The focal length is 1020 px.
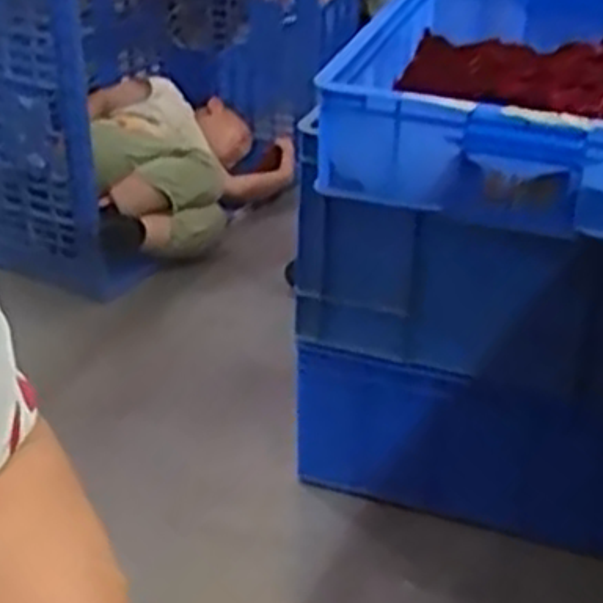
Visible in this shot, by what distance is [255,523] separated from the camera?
57.61 inches

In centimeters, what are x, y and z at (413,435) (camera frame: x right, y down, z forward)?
(15.1, 18.1, 136.2)

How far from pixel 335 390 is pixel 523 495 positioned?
0.939 ft

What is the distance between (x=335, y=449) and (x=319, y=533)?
0.122m

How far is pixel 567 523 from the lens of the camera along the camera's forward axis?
129.3 cm

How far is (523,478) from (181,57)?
186.8 cm

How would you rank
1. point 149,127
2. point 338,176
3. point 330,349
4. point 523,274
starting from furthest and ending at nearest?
point 149,127 → point 330,349 → point 523,274 → point 338,176

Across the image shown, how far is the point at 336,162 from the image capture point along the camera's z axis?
3.328ft

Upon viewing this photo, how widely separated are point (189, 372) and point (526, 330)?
0.731m

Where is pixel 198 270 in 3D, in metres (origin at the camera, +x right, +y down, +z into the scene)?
(-0.208, -0.061, 2.095)

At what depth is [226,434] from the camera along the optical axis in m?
1.606

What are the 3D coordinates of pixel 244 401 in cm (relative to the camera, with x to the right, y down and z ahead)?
(-9.3, 16.2, 165.5)

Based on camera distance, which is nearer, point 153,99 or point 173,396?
point 173,396

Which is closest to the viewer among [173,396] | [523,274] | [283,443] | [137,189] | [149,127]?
[523,274]

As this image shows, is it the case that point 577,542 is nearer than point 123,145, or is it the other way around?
point 577,542

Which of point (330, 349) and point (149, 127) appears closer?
point (330, 349)

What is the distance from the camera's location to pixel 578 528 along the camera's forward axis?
4.210 ft

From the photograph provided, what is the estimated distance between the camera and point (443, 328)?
1.277 metres

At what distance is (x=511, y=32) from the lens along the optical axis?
144.1cm

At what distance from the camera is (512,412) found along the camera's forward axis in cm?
128.2

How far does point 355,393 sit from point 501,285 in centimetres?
27.0

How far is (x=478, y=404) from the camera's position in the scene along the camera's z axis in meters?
1.304

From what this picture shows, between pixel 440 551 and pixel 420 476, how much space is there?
4.17 inches
